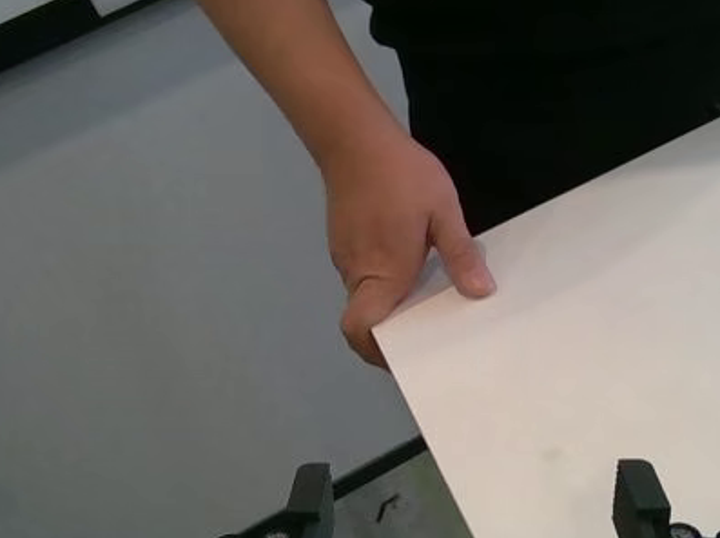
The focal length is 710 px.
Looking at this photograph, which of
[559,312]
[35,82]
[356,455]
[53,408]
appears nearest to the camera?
[559,312]

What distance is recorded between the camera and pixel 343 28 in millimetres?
1258

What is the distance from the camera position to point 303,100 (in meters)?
0.44

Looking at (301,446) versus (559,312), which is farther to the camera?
(301,446)

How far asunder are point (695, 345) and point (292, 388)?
132.2 centimetres

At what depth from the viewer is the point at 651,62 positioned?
1.572ft

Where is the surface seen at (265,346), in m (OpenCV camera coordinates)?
(-0.193, 0.163, 1.501)

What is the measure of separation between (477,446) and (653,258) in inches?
5.52

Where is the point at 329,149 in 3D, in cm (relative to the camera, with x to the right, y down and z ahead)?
(-1.8, -7.2, 43.7)

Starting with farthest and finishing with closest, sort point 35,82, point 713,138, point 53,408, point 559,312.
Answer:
point 53,408, point 35,82, point 713,138, point 559,312

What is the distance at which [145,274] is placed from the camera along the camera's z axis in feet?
4.53

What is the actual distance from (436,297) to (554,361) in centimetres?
11.9

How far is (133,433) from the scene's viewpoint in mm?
1509

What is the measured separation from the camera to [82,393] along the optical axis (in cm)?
144.7

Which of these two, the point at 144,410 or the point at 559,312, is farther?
the point at 144,410

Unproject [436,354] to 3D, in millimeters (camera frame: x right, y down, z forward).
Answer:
(41, 46, 379)

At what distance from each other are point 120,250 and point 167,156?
0.652 feet

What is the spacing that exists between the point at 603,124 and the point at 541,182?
0.07 meters

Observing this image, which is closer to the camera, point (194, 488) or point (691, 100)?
point (691, 100)

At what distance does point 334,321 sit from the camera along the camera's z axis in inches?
59.69

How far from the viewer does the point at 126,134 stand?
1.28m

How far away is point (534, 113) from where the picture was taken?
527 mm

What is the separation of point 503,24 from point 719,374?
0.31 metres
